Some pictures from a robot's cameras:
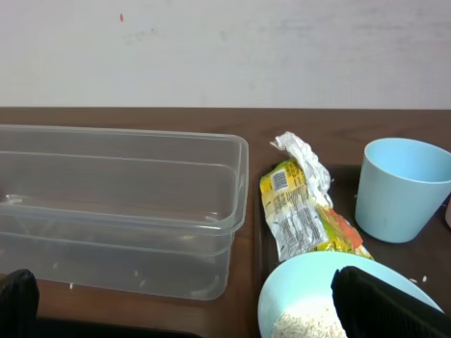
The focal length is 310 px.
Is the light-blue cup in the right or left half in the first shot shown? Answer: right
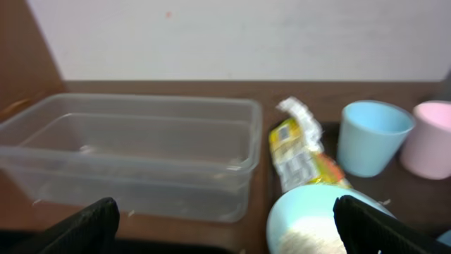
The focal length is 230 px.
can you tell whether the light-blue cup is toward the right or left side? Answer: right
